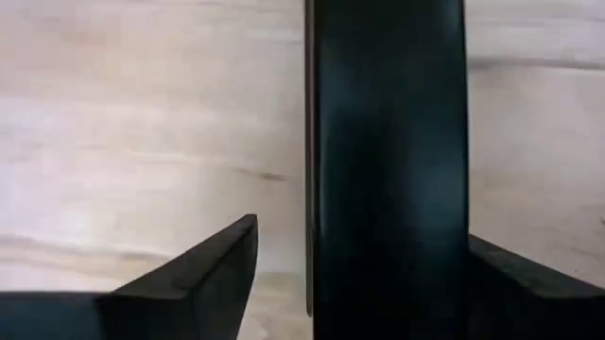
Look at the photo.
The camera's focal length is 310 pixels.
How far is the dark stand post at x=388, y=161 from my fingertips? about 4.7 cm
